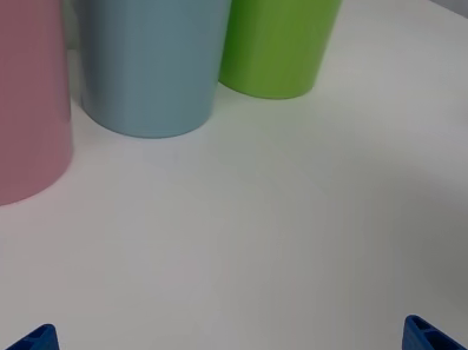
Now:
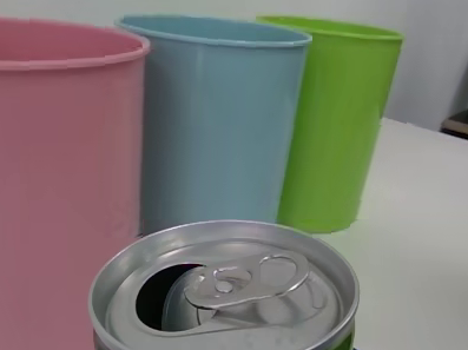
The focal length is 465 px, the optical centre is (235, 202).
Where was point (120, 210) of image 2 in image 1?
[33, 55]
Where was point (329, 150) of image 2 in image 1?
[282, 18]
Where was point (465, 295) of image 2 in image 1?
[377, 172]
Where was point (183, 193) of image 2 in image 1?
[118, 46]
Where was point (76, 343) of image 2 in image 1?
[4, 161]
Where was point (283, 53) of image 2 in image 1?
out of view
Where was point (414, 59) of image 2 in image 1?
out of view
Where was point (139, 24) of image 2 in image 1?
out of view
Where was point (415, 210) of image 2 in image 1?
[377, 90]
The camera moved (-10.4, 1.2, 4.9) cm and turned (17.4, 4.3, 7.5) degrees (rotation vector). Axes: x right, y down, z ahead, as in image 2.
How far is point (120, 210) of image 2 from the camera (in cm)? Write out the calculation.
In image 1: (33, 55)
Lens distortion: small
Without the rotation = (33, 55) rotated by (-17.4, -4.3, -7.5) degrees = (-9, 227)
Parallax in x = -9 - 120 = -129 px
Pixels from centre = -9 - 235 = -244 px
Depth = (focal length · move right - pixels from centre · move ahead) / parallax = (465 · (-10.4) - (-244) · 4.9) / (-129) = (-4836 - (-1195.6)) / (-129) = -3640.4 / (-129) = 28.2 cm
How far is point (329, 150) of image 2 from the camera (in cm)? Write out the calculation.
In image 1: (282, 18)
Lens distortion: small
Without the rotation = (282, 18) rotated by (-17.4, -4.3, -7.5) degrees = (231, 166)
Parallax in x = 231 - 329 = -98 px
Pixels from centre = 231 - 235 = -4 px
Depth = (focal length · move right - pixels from centre · move ahead) / parallax = (465 · (-10.4) - (-4) · 4.9) / (-98) = (-4836 - (-19.6)) / (-98) = -4816.4 / (-98) = 49.1 cm
